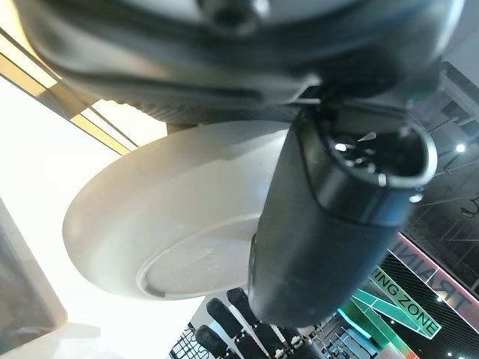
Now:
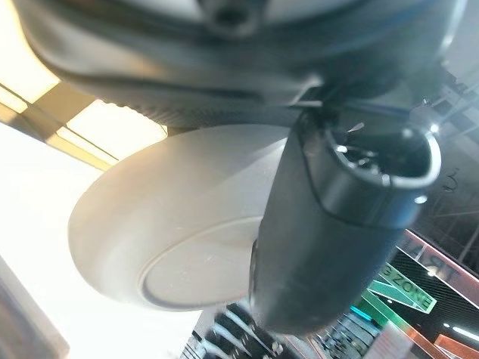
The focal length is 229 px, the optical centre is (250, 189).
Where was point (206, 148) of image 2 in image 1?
moved
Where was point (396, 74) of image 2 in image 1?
on the gripper
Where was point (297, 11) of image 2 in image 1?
on the gripper
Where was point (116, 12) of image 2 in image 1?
on the gripper
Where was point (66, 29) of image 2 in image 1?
on the gripper
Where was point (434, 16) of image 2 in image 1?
on the gripper
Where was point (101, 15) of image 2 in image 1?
on the gripper
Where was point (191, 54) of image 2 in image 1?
on the gripper
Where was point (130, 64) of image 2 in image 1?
on the gripper
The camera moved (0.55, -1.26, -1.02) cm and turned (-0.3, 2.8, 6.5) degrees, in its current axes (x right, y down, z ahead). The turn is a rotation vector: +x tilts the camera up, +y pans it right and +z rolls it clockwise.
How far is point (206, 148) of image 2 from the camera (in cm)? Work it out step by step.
Same point in image 1: it moved, so can't triangulate
Estimated depth ≈ 9.8 cm
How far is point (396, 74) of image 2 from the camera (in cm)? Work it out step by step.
Same point in image 1: it moves with the camera, so can't triangulate
Estimated depth ≈ 5.0 cm
